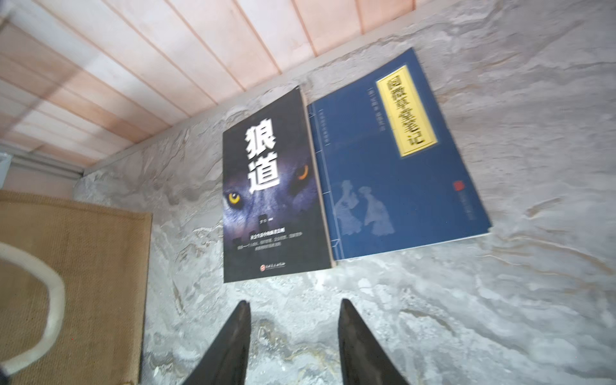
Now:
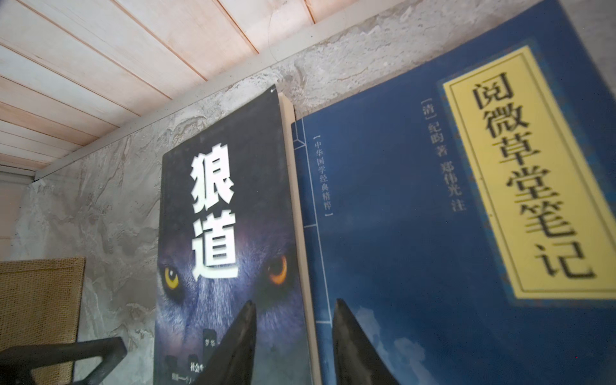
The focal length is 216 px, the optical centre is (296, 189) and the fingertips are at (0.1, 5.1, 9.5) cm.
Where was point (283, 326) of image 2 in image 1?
[306, 197]
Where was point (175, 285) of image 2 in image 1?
[236, 200]
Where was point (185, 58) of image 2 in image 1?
[235, 76]
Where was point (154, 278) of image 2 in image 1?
[219, 204]
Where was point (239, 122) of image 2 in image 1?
[277, 106]
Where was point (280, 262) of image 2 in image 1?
[303, 168]
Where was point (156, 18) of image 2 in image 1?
[224, 52]
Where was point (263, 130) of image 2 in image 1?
[292, 107]
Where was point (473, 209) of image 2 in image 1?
[387, 128]
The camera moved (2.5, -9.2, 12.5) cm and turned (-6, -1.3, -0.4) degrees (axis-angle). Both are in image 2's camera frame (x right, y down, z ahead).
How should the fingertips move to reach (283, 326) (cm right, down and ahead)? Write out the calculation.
Match in image 1: (306, 197)
Lens distortion: small
With the camera's turn undone = (306, 197) rotated by (6, 1.3, 0.4) degrees = (311, 174)
Disparity in y = 174 - 326 = -152 px
Pixels from centre = 174 - 189 = -15 px
Depth = (focal length * move down - pixels from centre * move ahead) / disparity = (216 * (-9.2) - (-15) * 12.5) / (-152) = (-1987.2 - (-187.5)) / (-152) = -1799.7 / (-152) = 11.8 cm
Right of the camera ~ -0.7 cm
Down from the camera ~ 7.0 cm
Offset = (right, down, depth) - fingertips = (-0.7, 7.0, 11.8) - (0.1, 5.1, 9.5) = (-0.8, 1.9, 2.3) cm
Would the fingertips close on that exact spot? no
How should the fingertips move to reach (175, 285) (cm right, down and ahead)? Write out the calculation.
Match in image 1: (236, 200)
Lens distortion: small
With the camera's turn undone = (236, 200) rotated by (6, 1.3, 0.4) degrees = (241, 177)
Disparity in y = 177 - 285 = -108 px
Pixels from centre = 177 - 189 = -12 px
Depth = (focal length * move down - pixels from centre * move ahead) / disparity = (216 * (-9.2) - (-12) * 12.5) / (-108) = (-1987.2 - (-150)) / (-108) = -1837.2 / (-108) = 17.0 cm
Right of the camera ~ -9.5 cm
Down from the camera ~ 7.0 cm
Offset = (right, down, depth) - fingertips = (-9.5, 7.0, 17.0) - (0.1, 5.1, 9.5) = (-9.6, 1.9, 7.5) cm
Would the fingertips close on that exact spot? no
